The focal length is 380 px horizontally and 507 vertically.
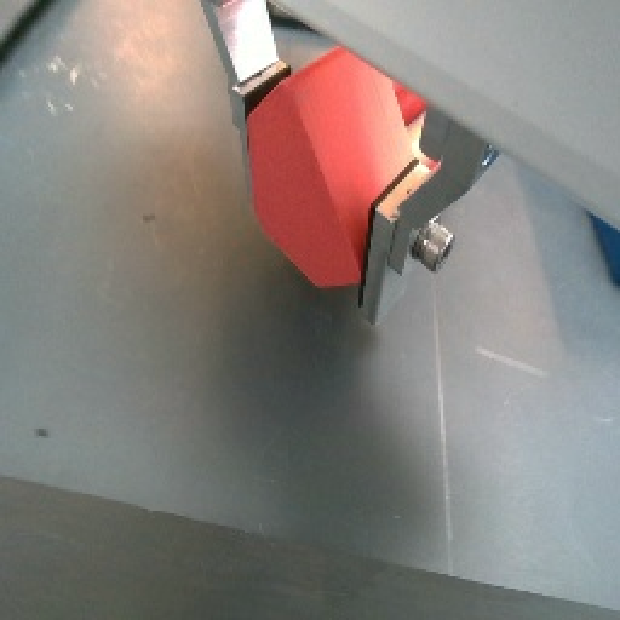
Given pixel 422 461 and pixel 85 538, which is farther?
pixel 422 461

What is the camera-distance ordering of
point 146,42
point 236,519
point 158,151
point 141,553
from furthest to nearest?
point 146,42
point 158,151
point 236,519
point 141,553

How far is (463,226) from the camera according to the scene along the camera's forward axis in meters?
0.19

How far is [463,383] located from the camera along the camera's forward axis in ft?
0.50

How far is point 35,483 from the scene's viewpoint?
0.12m

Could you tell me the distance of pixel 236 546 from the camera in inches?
4.30

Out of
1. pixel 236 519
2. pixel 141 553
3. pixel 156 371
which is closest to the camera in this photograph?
pixel 141 553

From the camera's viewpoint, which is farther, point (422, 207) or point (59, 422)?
point (59, 422)

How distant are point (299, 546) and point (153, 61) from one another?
22.9cm

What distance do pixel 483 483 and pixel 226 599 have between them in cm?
9.4

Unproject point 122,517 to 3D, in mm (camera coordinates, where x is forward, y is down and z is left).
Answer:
(111, 46, 53)

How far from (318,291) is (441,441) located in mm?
67

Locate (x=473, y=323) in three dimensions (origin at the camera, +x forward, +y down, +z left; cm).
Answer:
(16.5, 0.4, -7.5)

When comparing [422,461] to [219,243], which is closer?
[422,461]

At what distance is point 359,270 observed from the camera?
14.1cm

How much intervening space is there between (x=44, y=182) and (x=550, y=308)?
245 mm

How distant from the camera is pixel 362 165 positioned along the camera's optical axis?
13.9 cm

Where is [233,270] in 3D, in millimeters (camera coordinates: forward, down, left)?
(168, -13, 31)

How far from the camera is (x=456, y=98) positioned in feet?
0.22

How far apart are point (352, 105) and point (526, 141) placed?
8.5 cm

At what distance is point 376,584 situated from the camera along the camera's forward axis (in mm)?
105

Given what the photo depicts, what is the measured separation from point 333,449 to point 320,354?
2.9 cm

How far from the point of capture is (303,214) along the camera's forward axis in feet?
0.48
